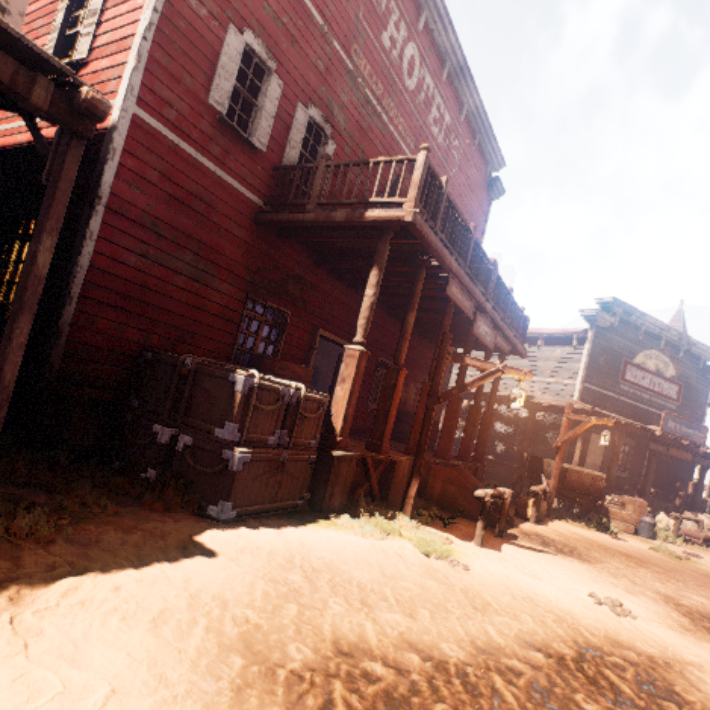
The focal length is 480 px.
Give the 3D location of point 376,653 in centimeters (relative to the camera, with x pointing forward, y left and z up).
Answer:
(352, -14, -219)

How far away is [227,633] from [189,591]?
61 centimetres

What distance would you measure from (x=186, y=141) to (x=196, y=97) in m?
0.71

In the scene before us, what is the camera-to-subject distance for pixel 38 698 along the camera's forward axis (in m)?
2.14

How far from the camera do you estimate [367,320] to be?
7.90 meters

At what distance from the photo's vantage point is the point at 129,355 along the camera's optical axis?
23.6 feet

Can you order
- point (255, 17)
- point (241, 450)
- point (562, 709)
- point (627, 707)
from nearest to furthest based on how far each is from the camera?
point (562, 709) → point (627, 707) → point (241, 450) → point (255, 17)

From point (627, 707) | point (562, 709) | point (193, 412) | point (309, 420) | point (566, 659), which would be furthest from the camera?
point (309, 420)

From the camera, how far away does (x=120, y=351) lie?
7056 millimetres

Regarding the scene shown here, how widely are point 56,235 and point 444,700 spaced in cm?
480

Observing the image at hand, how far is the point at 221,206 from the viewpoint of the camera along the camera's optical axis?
8.37 meters

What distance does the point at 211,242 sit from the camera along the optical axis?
27.2 ft

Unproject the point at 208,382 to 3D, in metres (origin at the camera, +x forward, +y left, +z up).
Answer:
(6.01, 1.88, -0.35)

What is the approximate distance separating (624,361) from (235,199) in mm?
20128

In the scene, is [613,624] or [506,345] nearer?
[613,624]

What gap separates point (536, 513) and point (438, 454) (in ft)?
9.18

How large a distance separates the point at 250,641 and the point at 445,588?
293 centimetres

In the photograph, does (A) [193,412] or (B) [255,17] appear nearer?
(A) [193,412]

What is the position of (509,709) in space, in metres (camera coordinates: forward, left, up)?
(3.30, -1.03, -2.40)

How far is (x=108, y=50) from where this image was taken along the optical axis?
7.05 m

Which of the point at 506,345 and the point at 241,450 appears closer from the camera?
the point at 241,450

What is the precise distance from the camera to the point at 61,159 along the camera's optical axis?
13.8ft

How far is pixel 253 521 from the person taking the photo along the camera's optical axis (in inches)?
233
